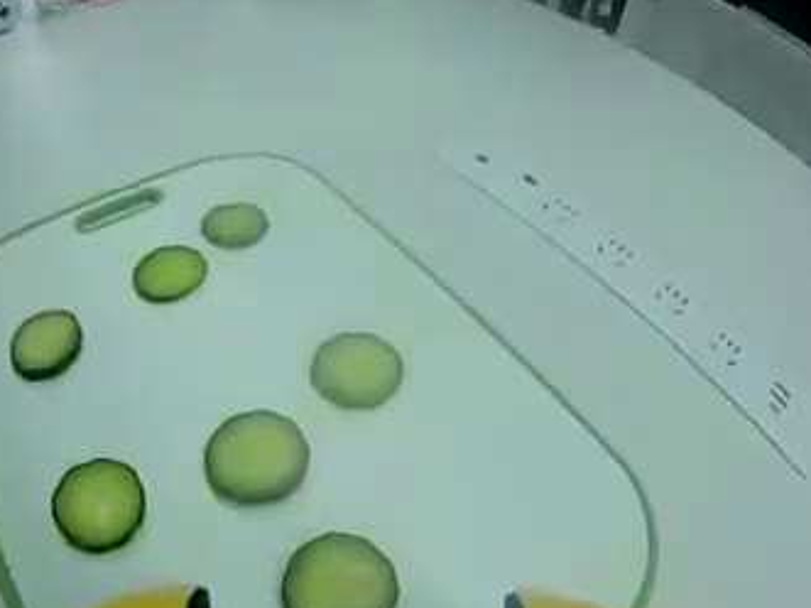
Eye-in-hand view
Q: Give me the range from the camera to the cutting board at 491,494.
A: 16.3 centimetres
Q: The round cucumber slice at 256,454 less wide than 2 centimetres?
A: No
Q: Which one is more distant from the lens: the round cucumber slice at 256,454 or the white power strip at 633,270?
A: The white power strip
